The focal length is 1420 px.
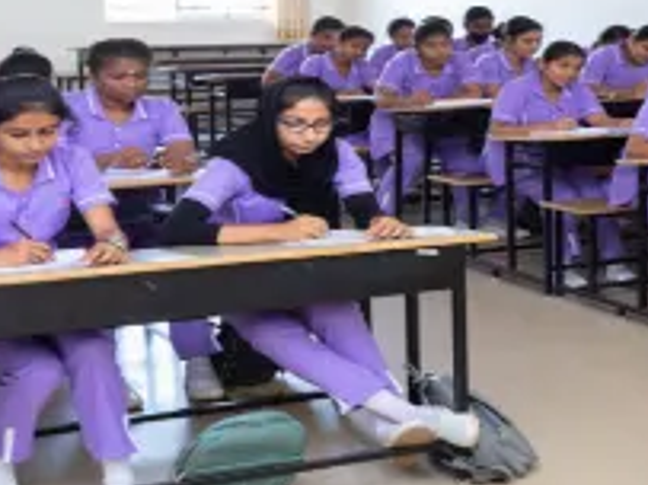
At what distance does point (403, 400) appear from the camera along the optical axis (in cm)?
361

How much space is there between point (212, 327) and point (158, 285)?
1.20 m

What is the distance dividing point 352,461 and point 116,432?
1.78ft

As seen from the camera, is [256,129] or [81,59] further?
[81,59]

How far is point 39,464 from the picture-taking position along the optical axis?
389 centimetres

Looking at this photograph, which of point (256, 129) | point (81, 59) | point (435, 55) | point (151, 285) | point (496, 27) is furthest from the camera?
point (81, 59)

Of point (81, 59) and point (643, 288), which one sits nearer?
point (643, 288)

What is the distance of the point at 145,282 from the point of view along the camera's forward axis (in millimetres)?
3202

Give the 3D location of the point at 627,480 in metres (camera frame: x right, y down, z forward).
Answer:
(0.74, 0.59, 3.49)

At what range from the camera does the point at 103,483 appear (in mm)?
3628

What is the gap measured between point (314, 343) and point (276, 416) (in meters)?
0.21

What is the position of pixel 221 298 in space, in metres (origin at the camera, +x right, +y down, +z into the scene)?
(-0.22, 0.12, 3.28)

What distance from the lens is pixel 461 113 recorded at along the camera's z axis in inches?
276

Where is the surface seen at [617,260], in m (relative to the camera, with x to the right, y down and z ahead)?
(1.16, 0.08, 5.60)

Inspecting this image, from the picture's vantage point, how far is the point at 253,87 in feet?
32.1

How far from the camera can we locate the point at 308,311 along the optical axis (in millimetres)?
3790

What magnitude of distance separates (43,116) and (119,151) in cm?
159

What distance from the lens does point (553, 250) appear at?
5.72m

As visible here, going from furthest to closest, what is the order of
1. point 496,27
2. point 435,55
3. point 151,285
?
point 496,27, point 435,55, point 151,285

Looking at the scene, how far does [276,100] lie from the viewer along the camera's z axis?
12.1 feet

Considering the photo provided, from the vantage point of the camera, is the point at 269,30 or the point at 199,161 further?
the point at 269,30

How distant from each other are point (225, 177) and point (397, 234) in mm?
526

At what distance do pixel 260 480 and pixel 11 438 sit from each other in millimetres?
567
